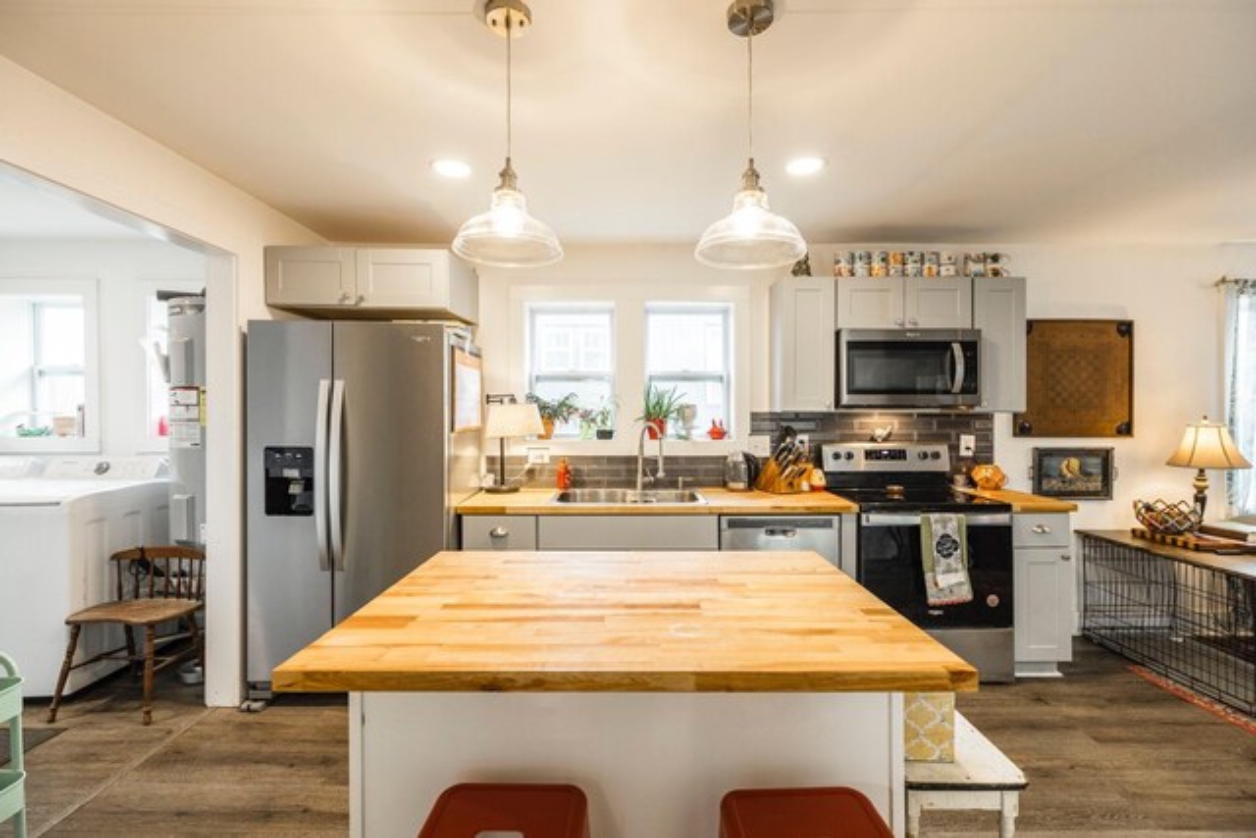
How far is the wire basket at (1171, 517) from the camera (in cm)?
327.7
